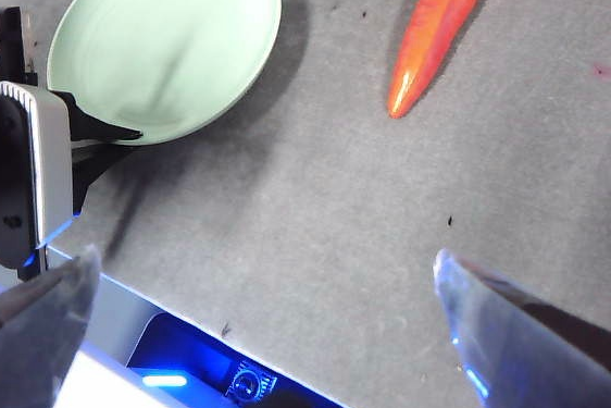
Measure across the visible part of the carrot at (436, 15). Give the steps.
Physical span ≈ 3.3 cm
Edges: (416, 6), (461, 27)
Span in pixels = √((461 − 416)² + (27 − 6)²) = 50 px
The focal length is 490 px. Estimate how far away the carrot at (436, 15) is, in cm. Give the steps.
Depth = focal length × physical span ÷ span in pixels = 490 × 3.3 ÷ 50 = 32.3 cm
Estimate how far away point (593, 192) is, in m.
0.292
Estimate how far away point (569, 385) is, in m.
0.085
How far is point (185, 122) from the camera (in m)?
0.376
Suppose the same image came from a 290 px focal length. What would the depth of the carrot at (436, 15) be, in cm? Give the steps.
Depth = focal length × physical span ÷ span in pixels = 290 × 3.3 ÷ 50 = 19.1 cm
